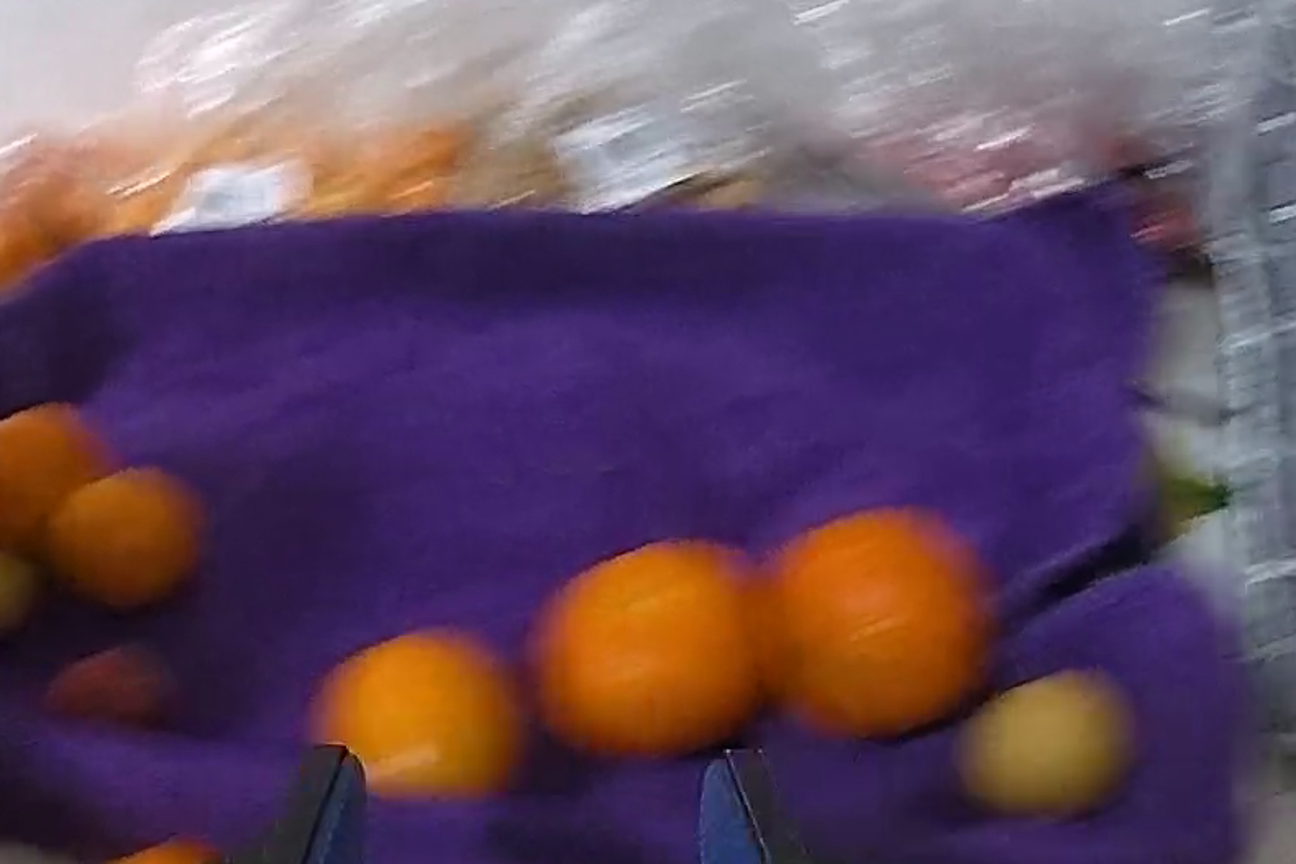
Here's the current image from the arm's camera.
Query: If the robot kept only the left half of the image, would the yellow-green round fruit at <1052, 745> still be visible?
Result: no
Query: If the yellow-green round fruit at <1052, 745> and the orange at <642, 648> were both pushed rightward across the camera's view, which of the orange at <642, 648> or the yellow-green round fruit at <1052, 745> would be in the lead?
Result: the yellow-green round fruit
